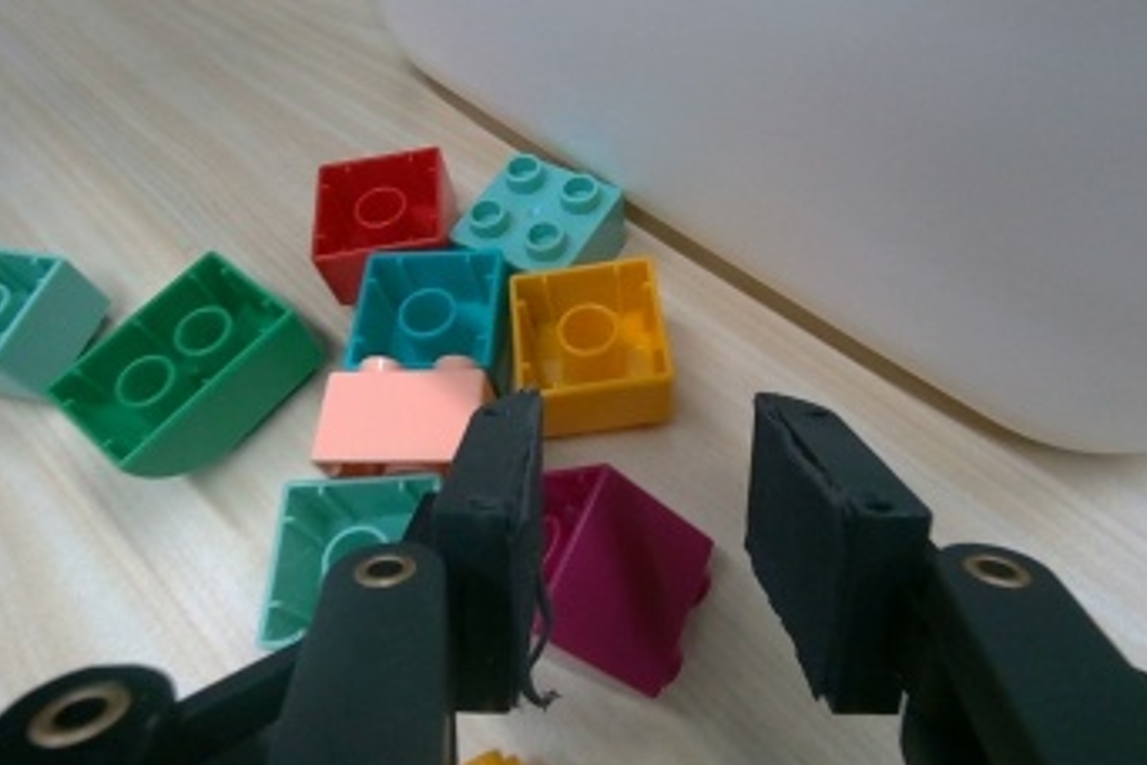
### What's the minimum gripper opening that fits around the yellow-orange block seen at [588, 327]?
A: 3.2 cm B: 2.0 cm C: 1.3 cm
A: 3.2 cm

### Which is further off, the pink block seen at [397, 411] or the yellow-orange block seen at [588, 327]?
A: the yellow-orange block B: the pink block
A: the yellow-orange block

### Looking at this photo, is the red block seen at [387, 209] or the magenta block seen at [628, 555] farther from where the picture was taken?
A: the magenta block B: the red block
B: the red block

